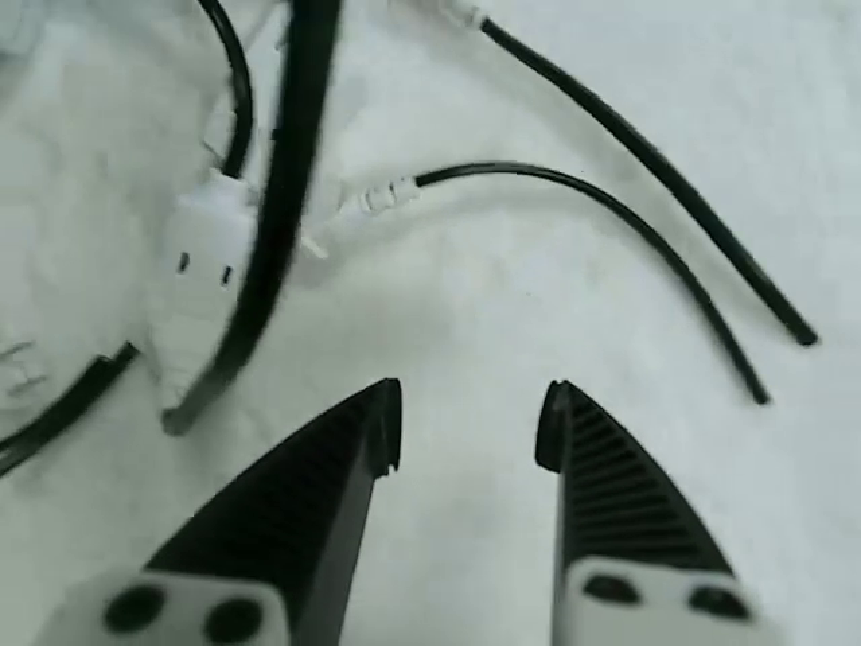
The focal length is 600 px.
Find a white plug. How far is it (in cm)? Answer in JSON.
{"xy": [210, 229], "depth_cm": 18.0}
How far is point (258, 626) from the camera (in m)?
0.07
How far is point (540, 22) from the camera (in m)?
0.18
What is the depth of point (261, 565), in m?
0.08
